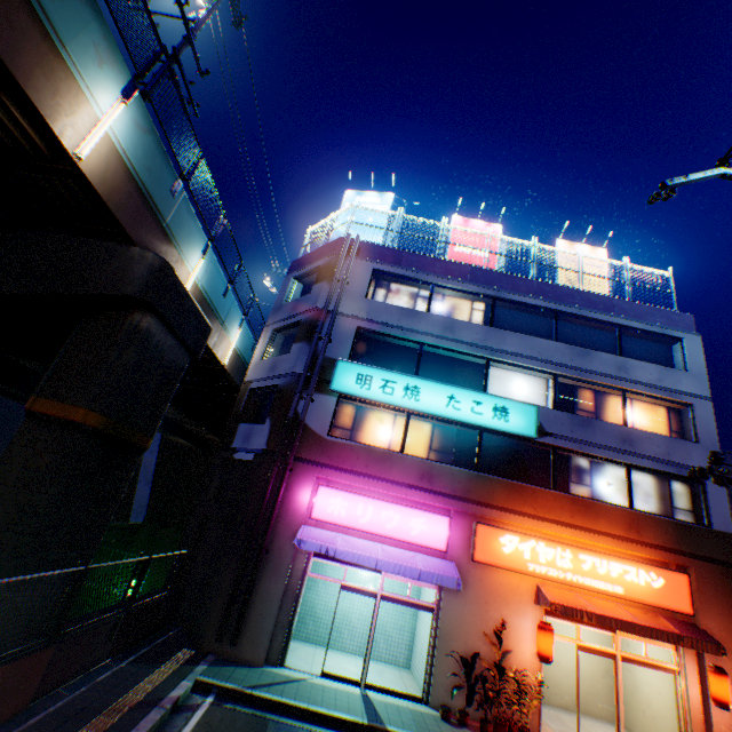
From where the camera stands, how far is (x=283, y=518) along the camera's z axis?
1184cm

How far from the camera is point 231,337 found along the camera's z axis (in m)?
16.8

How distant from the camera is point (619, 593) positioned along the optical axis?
11.7 m

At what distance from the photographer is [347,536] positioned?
39.0 feet

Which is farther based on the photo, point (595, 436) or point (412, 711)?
point (595, 436)

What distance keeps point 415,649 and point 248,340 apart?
1504cm

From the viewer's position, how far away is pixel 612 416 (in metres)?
14.7

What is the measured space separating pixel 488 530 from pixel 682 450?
8158 millimetres

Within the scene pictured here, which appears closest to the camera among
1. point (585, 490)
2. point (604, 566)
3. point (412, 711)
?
point (412, 711)

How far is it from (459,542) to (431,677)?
3746 millimetres

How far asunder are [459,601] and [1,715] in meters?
10.5

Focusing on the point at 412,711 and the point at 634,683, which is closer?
the point at 412,711

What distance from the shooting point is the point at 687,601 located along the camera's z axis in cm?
1173

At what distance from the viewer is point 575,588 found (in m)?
12.1

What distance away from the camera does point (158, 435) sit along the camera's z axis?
39500 mm

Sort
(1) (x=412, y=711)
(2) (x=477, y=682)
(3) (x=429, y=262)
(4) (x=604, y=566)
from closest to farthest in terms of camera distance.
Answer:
(1) (x=412, y=711) < (2) (x=477, y=682) < (4) (x=604, y=566) < (3) (x=429, y=262)

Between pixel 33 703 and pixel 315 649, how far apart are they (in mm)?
8492

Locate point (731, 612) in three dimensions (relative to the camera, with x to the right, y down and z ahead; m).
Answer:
(11.57, 7.80, 11.59)

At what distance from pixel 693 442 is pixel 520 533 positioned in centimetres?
796

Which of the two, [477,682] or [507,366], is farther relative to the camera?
[507,366]

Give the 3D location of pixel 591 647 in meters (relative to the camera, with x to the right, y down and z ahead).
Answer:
(7.01, 8.74, 11.35)

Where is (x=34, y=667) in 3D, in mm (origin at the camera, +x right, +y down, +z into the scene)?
(-5608, 5105, 6199)

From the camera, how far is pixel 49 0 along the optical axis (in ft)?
20.3
